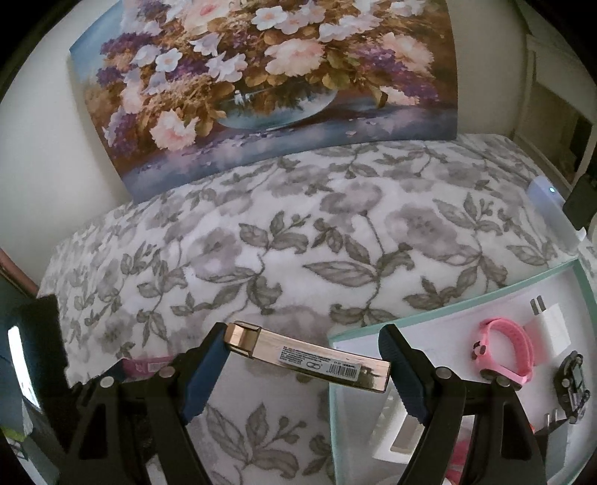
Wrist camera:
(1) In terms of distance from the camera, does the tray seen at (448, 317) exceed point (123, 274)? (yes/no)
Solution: no
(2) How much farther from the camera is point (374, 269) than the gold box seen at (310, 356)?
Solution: 3.6 inches
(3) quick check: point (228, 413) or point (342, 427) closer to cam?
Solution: point (342, 427)
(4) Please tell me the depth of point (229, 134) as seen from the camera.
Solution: 11.2 inches
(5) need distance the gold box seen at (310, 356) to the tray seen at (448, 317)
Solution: 4.3 inches
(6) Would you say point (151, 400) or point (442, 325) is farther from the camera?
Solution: point (442, 325)
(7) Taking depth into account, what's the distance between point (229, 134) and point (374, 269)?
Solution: 10.7 inches
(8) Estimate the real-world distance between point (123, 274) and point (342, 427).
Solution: 12.7 inches
